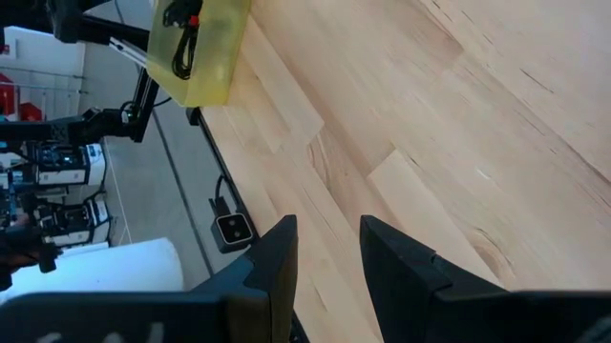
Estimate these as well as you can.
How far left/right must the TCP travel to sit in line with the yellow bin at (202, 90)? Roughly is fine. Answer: left: 16 cm
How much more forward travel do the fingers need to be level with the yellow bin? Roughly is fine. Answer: around 37 cm
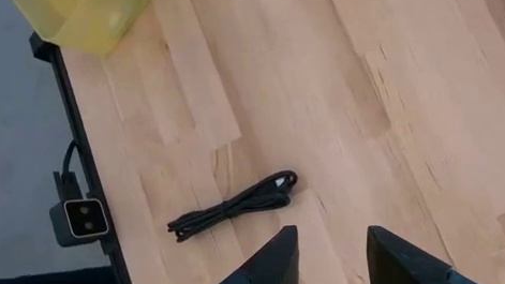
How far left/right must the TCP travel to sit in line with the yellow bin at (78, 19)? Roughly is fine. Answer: left: 25 cm
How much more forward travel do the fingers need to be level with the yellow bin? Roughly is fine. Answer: around 30 cm
